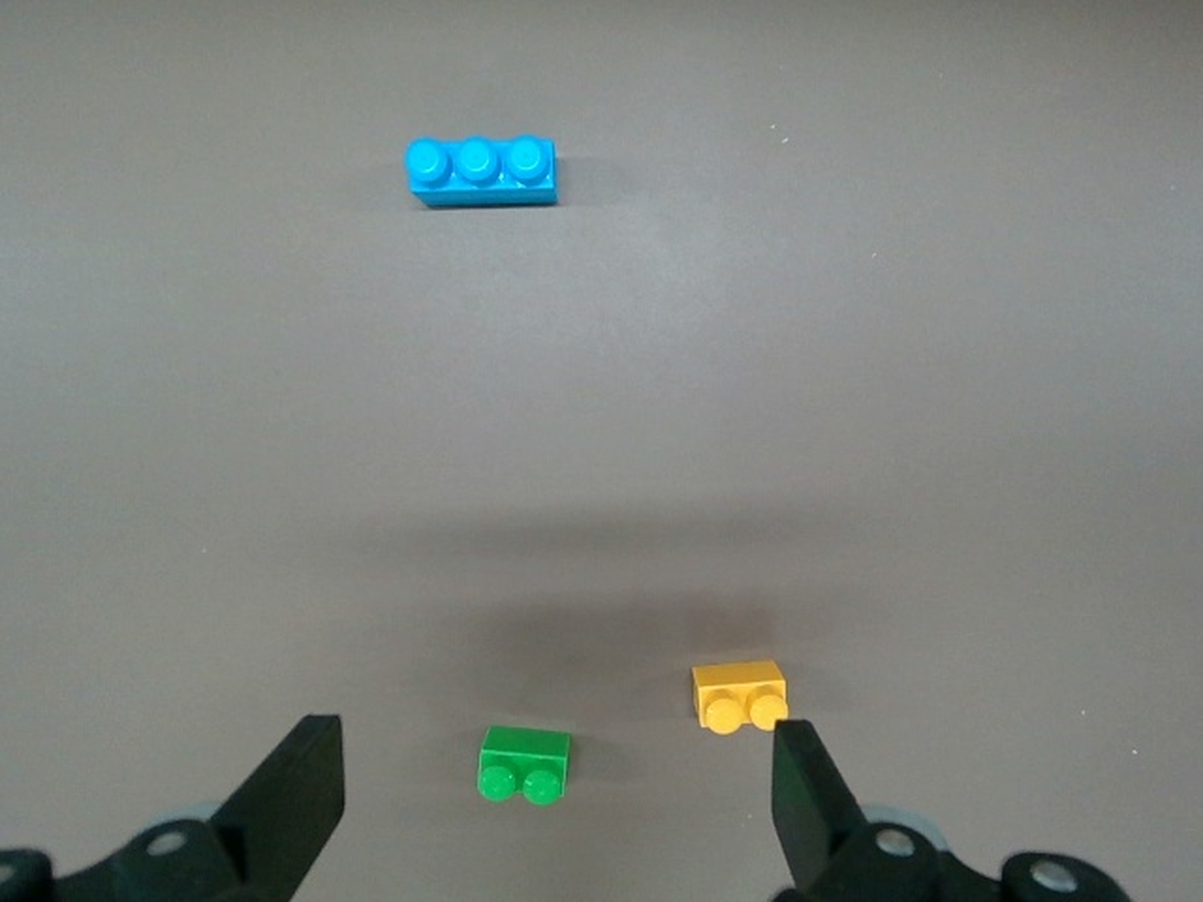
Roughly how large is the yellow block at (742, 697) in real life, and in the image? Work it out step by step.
Physical size ≈ 6.5 cm
Endpoints: (694, 702), (785, 693)
Apparent size = √((785 - 694)² + (702 - 693)²) = 91 px
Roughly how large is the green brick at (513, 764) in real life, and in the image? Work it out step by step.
Physical size ≈ 6.4 cm
Endpoints: (478, 762), (568, 769)
Apparent size = √((568 - 478)² + (769 - 762)²) = 90 px
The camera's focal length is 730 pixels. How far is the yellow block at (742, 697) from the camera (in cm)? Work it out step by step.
Depth = focal length · physical size / apparent size = 730 · 6.5 / 91 = 52.1 cm
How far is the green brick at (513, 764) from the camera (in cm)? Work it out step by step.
Depth = focal length · physical size / apparent size = 730 · 6.4 / 90 = 51.9 cm
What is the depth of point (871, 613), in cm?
54.5
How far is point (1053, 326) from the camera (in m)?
0.518
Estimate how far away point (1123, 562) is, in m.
0.540
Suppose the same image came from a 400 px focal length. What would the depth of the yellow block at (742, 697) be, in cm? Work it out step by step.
Depth = focal length · physical size / apparent size = 400 · 6.5 / 91 = 28.6 cm
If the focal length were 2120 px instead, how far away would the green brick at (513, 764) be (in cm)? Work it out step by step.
Depth = focal length · physical size / apparent size = 2120 · 6.4 / 90 = 150.8 cm
